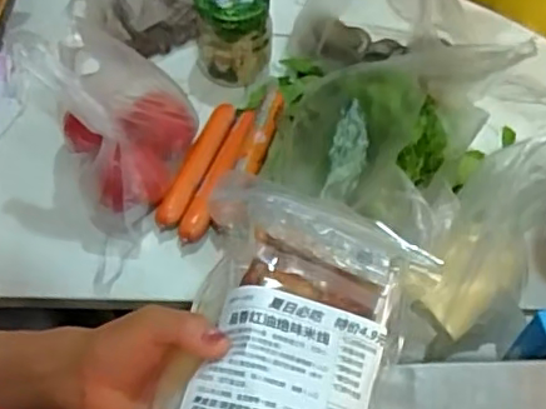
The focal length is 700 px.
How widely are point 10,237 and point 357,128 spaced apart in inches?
15.04

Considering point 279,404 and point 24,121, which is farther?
point 24,121

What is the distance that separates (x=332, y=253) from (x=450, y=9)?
0.444m

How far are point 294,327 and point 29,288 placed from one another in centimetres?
44.6

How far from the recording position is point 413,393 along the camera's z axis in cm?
45.8

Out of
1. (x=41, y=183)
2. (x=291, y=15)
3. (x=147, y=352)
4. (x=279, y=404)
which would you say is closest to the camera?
(x=279, y=404)

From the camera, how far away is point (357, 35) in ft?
2.837

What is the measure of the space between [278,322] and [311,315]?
0.058ft

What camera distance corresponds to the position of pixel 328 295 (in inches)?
14.54

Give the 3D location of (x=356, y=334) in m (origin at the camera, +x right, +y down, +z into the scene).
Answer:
(0.043, 0.067, 0.361)

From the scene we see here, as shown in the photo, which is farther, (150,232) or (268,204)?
(150,232)

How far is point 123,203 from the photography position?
2.276ft

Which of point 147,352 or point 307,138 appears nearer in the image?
point 147,352

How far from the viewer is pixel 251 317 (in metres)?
0.353

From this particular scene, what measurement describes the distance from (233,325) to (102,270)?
1.297 feet

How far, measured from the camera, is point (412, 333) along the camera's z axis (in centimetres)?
56.6

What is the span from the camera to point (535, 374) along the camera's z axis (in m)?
0.468

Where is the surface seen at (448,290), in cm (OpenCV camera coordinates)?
(15.1, 7.4, 61.1)

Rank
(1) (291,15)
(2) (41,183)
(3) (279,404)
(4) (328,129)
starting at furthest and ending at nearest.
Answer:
(1) (291,15) > (2) (41,183) > (4) (328,129) > (3) (279,404)

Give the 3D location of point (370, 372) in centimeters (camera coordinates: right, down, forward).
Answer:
(4.9, 8.5, 35.9)

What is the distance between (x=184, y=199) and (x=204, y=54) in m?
0.191

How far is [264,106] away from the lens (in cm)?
78.7

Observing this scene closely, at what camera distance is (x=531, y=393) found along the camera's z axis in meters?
0.463
